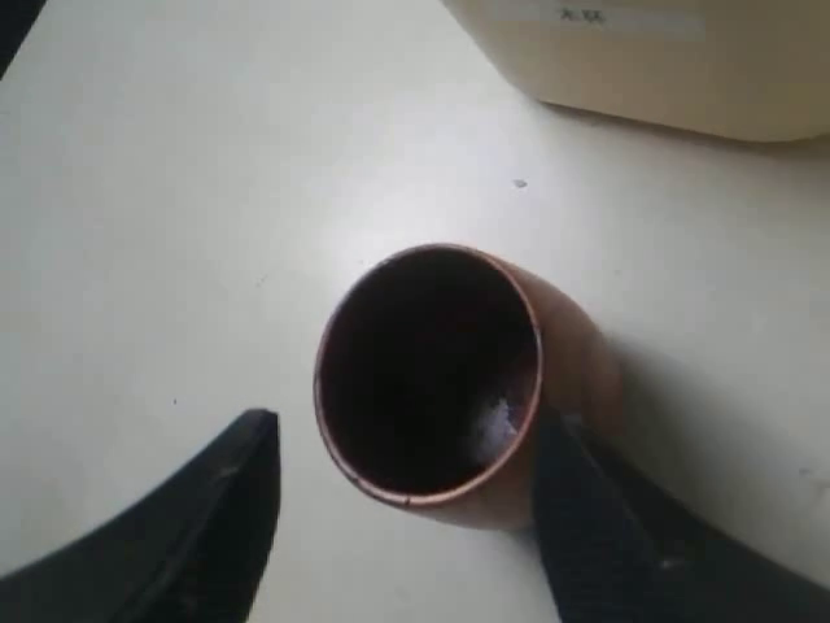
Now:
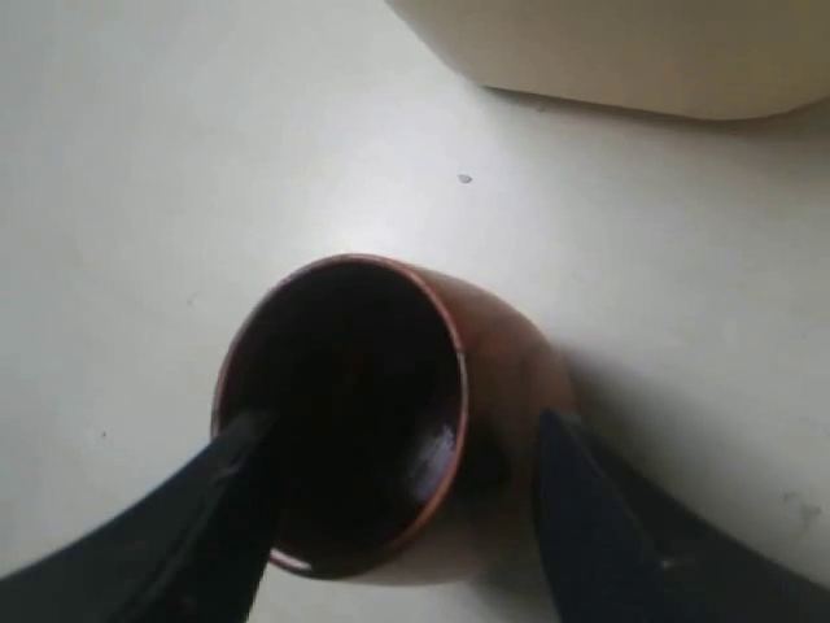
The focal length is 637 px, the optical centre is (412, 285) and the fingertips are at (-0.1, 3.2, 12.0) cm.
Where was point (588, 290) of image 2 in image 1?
[630, 285]
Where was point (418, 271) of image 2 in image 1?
[498, 261]
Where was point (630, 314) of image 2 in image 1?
[667, 308]
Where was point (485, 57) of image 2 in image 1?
[543, 76]
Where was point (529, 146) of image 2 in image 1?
[579, 156]
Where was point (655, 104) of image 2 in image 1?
[695, 125]
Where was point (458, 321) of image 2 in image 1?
[534, 302]
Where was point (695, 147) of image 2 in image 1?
[729, 164]
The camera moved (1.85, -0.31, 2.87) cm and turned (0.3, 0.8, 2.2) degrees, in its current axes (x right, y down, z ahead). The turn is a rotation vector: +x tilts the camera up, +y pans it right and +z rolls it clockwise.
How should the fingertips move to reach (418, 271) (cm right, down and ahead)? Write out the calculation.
Same point in image 1: (498, 261)
Lens distortion: small
Without the rotation = (498, 261) rotated by (-0.3, -0.8, -2.2) degrees = (488, 261)
Shift in x = 488 − 418 = 70 px
Pixels from centre = 488 − 412 = 76 px
Depth = (focal length × move right − pixels from centre × move ahead) ÷ shift = (637 × 1.85 − 76 × 2.87) ÷ 70 = (1178.45 − 218.12) ÷ 70 = 960.33 ÷ 70 = 13.7 cm
Right of the camera = (x − centre x) × depth ÷ focal length = (418 − 412) × 13.7 ÷ 637 = 0.1 cm
Down from the camera = (y − centre y) × depth ÷ focal length = (271 − 285) × 13.7 ÷ 637 = -0.3 cm
Offset = (right, down, depth) − fingertips = (0.1, -0.3, 13.7) − (-0.1, 3.2, 12.0) = (0.2, -3.5, 1.7) cm
Would closing now pinch that exact spot? no
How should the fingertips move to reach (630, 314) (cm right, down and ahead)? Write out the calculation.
Same point in image 1: (667, 308)
Lens distortion: small, but the point shifts too little to triangulate reliably
Depth ≈ 18.5 cm
Right of the camera = (x − centre x) × depth ÷ focal length = (630 − 412) × 18.5 ÷ 637 = 6.3 cm
Down from the camera = (y − centre y) × depth ÷ focal length = (314 − 285) × 18.5 ÷ 637 = 0.8 cm
Offset = (right, down, depth) − fingertips = (6.3, 0.8, 18.5) − (-0.1, 3.2, 12.0) = (6.4, -2.4, 6.5) cm
Would closing now pinch that exact spot? no
